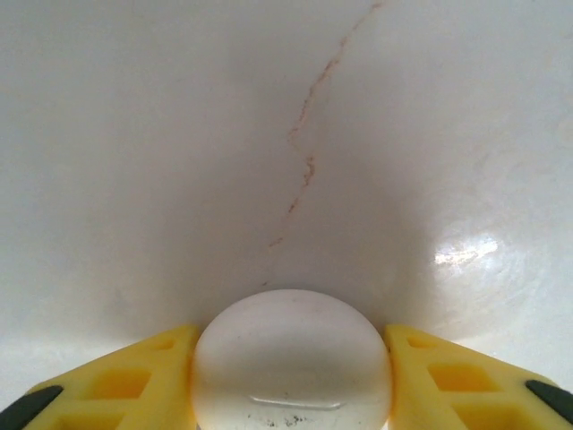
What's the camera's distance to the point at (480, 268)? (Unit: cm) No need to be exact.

Roughly 8 centimeters from the viewpoint.

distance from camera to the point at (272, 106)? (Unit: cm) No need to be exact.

About 7 centimeters from the camera.

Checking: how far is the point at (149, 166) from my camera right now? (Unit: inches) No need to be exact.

Its depth is about 3 inches.

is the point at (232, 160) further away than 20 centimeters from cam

No.

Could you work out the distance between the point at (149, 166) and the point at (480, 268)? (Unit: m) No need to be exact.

I get 0.08 meters.

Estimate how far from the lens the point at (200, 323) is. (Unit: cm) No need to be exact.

9 centimeters or so.

